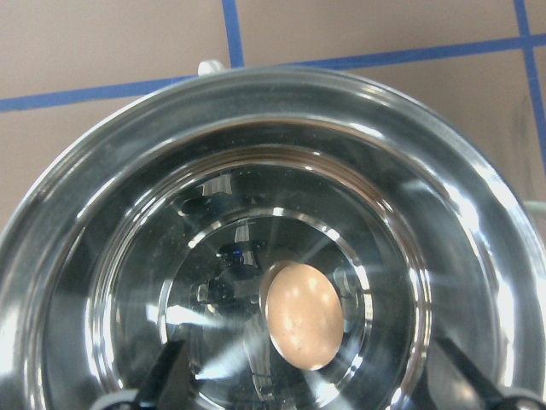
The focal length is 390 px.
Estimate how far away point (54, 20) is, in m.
0.276
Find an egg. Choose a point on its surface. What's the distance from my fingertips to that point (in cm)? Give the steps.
Where the fingertips would meet: pixel (305, 348), depth ≈ 16.0 cm
Egg: pixel (304, 315), depth ≈ 23.0 cm
Ahead = object depth - fingertip depth = 23.0 - 16.0 = 7.0 cm
Right of the fingertips ≈ 0.4 cm
Down from the fingertips ≈ 0.6 cm
Distance = sqrt(ahead^2 + right^2 + down^2) = sqrt(7.0^2 + 0.4^2 + 0.6^2) = 7.0 cm
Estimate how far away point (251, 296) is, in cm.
24.2
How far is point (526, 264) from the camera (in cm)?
17.1
